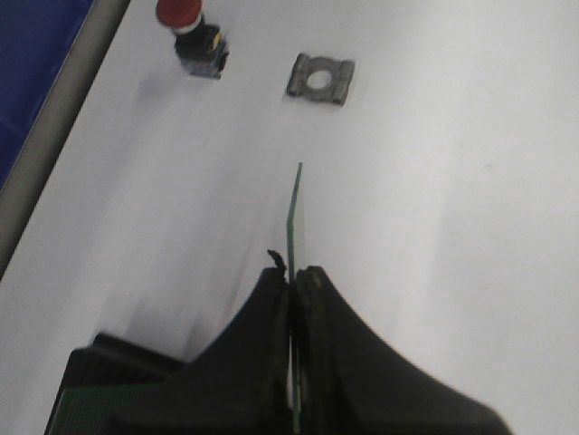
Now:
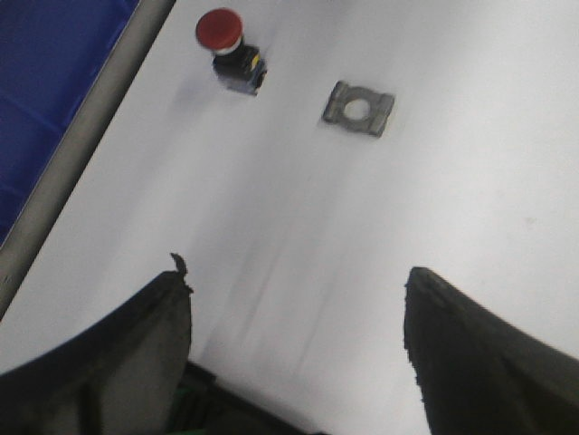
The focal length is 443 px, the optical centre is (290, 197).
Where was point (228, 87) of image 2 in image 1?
[191, 73]
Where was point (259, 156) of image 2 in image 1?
[228, 136]
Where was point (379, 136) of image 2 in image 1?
[342, 103]
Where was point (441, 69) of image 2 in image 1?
[396, 34]
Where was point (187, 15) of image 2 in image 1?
[143, 10]
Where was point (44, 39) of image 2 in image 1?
[0, 37]
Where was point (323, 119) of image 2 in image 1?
[287, 93]
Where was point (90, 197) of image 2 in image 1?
[60, 195]
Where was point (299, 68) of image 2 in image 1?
[259, 48]
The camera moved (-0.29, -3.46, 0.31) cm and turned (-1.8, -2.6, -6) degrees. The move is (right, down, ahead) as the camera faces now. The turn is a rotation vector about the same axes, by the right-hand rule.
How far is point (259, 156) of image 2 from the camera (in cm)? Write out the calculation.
In image 1: (228, 136)
Lens distortion: small
Without the rotation = (228, 136) rotated by (1.8, 2.6, 6) degrees = (256, 117)
Parallax in y = 117 - 156 = -39 px
Pixels from centre = 117 - 197 = -80 px
Depth = (focal length · move down - pixels from centre · move ahead) / parallax = (443 · (-3.46) - (-80) · 0.31) / (-39) = (-1532.78 - (-24.8)) / (-39) = -1507.98 / (-39) = 38.7 cm
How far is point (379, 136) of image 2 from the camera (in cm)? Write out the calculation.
In image 1: (342, 103)
Lens distortion: small
Without the rotation = (342, 103) rotated by (1.8, 2.6, 6) degrees = (373, 95)
Parallax in y = 95 - 136 = -41 px
Pixels from centre = 95 - 197 = -102 px
Depth = (focal length · move down - pixels from centre · move ahead) / parallax = (443 · (-3.46) - (-102) · 0.31) / (-41) = (-1532.78 - (-31.62)) / (-41) = -1501.16 / (-41) = 36.6 cm
